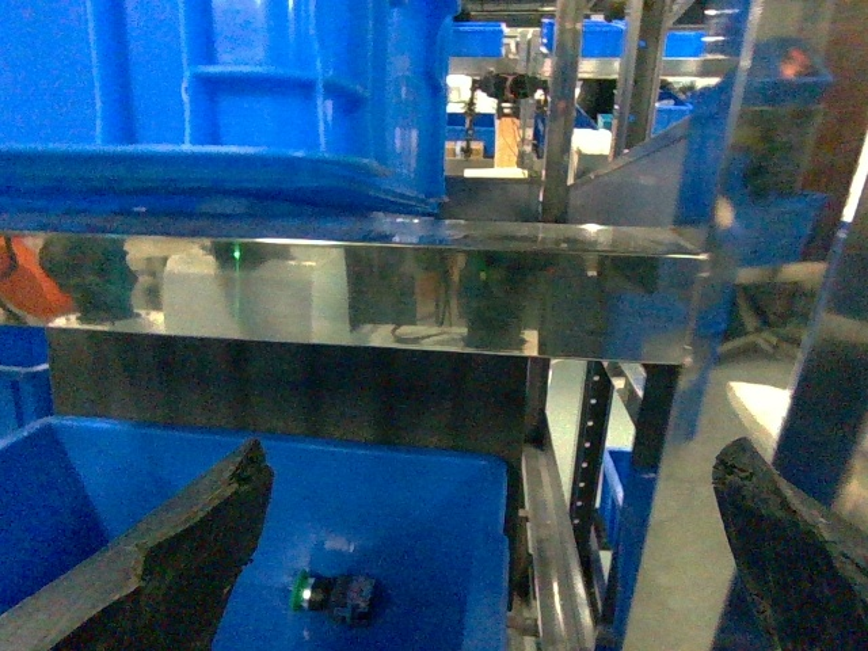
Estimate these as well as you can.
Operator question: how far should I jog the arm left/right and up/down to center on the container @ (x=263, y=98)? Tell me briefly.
66 millimeters left and 50 millimeters up.
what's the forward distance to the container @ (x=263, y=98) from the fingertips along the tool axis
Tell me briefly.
104 millimeters in the pointing direction.
